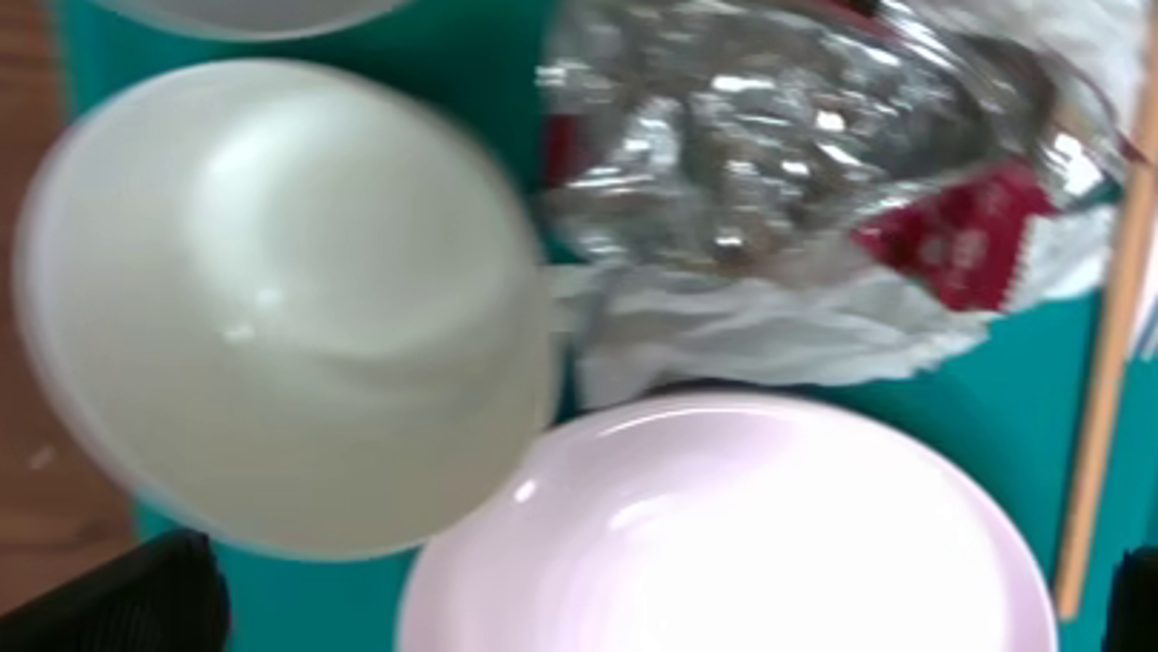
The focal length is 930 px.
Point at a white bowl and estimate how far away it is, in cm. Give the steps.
Location: (739, 590)
Endpoints: (413, 579), (1039, 579)
Apparent size = 1039 - 413 = 626 px
True size ≈ 17.2 cm
Depth = focal length × true size / apparent size = 930 × 17.2 / 626 = 25.6 cm
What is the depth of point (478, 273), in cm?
24.1
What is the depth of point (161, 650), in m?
0.084
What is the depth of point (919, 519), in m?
0.264
